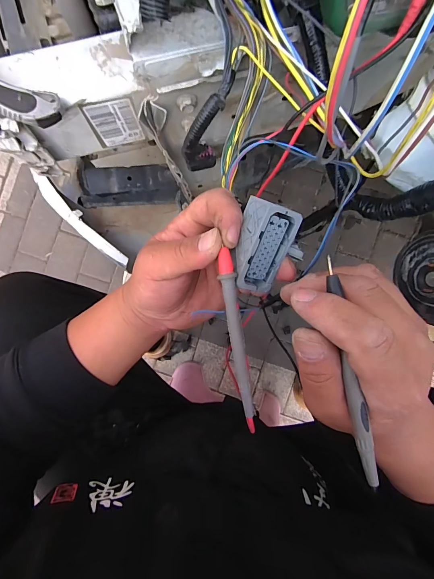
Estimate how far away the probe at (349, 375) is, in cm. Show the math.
Edges: (327, 254), (376, 488)
True size ≈ 14.8 cm
Apparent size = √((376 − 327)² + (488 − 254)²) = 239 px
Focal length ≈ 310 px
Depth = focal length × true size ÷ apparent size = 310 × 14.8 ÷ 239 = 19.2 cm
